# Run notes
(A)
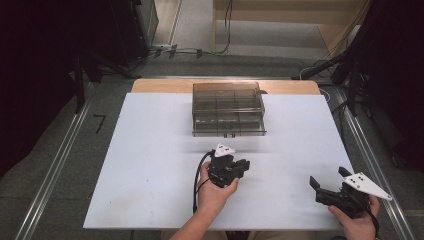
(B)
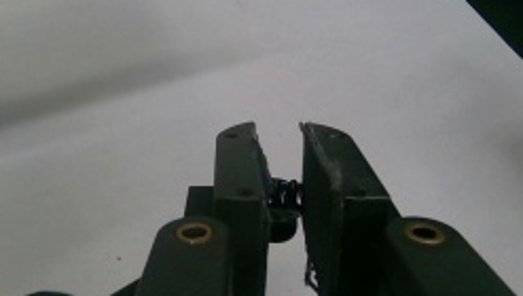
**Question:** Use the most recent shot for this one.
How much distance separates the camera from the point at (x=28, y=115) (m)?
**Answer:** Roughly 0.157 m

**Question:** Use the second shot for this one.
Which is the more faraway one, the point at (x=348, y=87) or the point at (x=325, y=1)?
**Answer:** The point at (x=325, y=1)

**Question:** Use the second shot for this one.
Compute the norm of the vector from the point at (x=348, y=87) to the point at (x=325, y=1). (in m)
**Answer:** Roughly 0.072 m

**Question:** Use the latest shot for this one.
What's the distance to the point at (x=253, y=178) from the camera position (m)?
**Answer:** Roughly 0.087 m

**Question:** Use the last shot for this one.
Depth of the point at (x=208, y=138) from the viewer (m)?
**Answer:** Roughly 0.191 m

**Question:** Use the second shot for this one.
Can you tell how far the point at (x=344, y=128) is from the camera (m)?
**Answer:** Roughly 0.237 m

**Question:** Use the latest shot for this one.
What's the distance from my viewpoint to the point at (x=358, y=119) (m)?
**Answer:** Roughly 0.247 m

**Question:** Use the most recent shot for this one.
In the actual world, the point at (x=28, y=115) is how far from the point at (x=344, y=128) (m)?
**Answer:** Roughly 0.147 m

